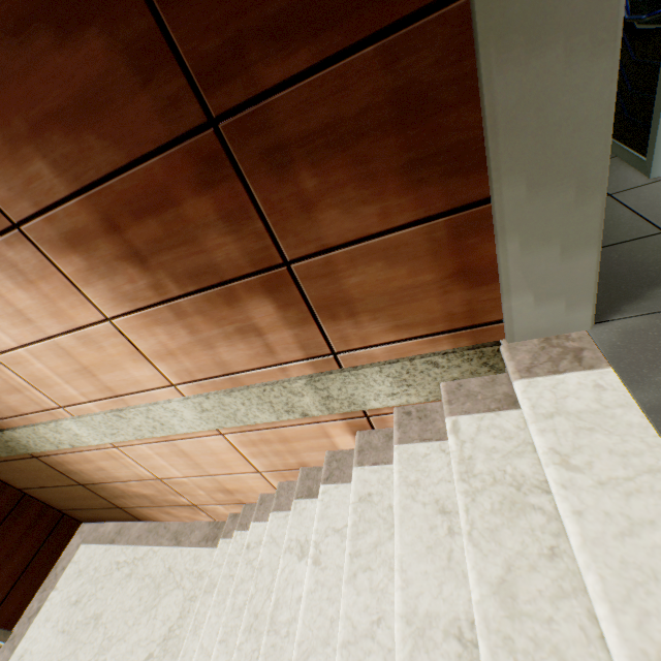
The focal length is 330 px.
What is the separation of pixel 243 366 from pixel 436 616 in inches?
49.7

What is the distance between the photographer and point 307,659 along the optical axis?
4.56ft

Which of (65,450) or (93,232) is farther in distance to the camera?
(65,450)

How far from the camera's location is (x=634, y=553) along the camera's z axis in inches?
30.0

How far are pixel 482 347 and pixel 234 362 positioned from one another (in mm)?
1176

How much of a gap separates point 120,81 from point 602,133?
135 centimetres

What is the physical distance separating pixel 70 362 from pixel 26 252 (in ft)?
2.37

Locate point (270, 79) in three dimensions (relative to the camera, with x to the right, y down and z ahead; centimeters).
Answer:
(-17, -69, 91)

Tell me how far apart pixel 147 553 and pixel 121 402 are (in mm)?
2199

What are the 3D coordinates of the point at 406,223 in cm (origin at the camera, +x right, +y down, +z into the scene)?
(26, -36, 112)

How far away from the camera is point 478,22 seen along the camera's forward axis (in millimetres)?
765

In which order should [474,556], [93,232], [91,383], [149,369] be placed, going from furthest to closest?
[91,383], [149,369], [93,232], [474,556]

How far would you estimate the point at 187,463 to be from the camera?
2535 mm

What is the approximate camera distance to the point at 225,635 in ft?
6.68

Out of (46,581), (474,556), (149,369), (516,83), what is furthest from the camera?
(46,581)

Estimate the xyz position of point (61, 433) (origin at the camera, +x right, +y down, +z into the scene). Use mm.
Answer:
(-1980, 756, 2432)

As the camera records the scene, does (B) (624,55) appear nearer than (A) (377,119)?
No

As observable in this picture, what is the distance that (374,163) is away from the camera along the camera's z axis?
39.9 inches

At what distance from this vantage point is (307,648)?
4.66 feet

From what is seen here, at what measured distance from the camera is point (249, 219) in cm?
119

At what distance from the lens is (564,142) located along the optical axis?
2.92 feet

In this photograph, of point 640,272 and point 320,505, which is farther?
point 320,505

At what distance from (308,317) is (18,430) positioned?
2629 mm
